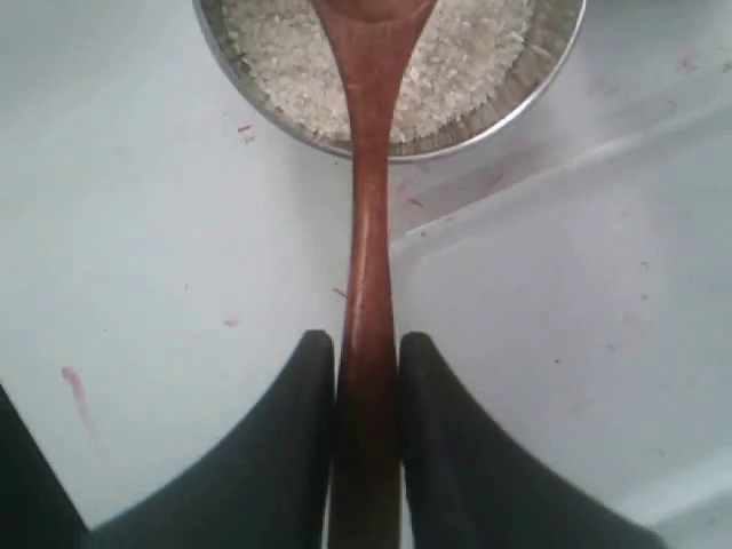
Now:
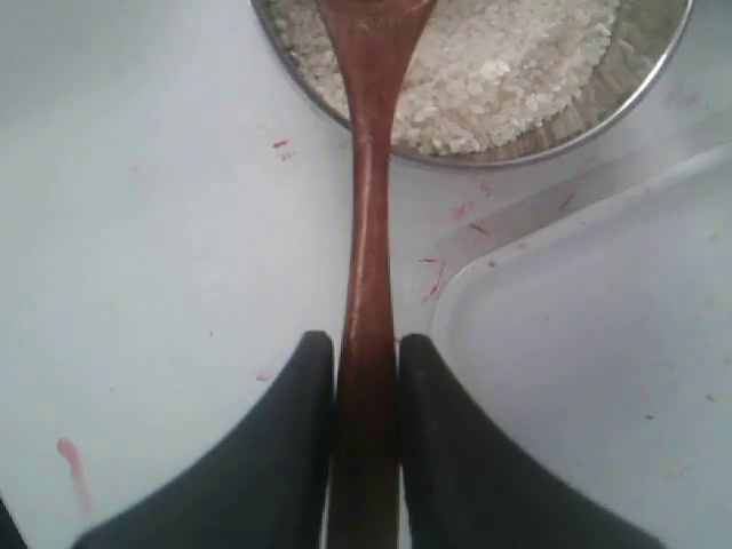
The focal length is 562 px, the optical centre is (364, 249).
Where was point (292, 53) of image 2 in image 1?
[243, 59]
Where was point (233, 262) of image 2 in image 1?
[205, 228]
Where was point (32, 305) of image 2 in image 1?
[39, 260]
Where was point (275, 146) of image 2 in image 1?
[239, 131]
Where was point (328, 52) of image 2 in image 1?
[276, 58]
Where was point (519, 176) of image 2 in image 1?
[453, 158]
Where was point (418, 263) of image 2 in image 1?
hidden
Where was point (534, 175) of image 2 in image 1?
[466, 157]
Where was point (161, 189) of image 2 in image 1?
[143, 165]
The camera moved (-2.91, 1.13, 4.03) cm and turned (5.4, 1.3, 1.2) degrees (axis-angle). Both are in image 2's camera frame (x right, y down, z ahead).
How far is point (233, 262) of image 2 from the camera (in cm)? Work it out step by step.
In image 1: (205, 228)
Lens distortion: small
Without the rotation = (205, 228) rotated by (-5.4, -1.3, -1.2) degrees = (191, 285)
Parallax in x = 191 - 233 = -42 px
Pixels from centre = 191 - 364 = -173 px
Depth = (focal length × move right - pixels from centre × move ahead) / parallax = (562 × (-2.91) - (-173) × 4.03) / (-42) = (-1635.42 - (-697.19)) / (-42) = -938.23 / (-42) = 22.3 cm
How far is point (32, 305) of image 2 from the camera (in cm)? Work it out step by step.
In image 1: (39, 260)
Lens distortion: small
Without the rotation = (39, 260) rotated by (-5.4, -1.3, -1.2) degrees = (20, 321)
Parallax in y = 321 - 305 = 16 px
Pixels from centre = 321 - 249 = 72 px
Depth = (focal length × move down - pixels from centre × move ahead) / parallax = (562 × 1.13 - 72 × 4.03) / 16 = (635.06 - 290.16) / 16 = 344.9 / 16 = 21.6 cm
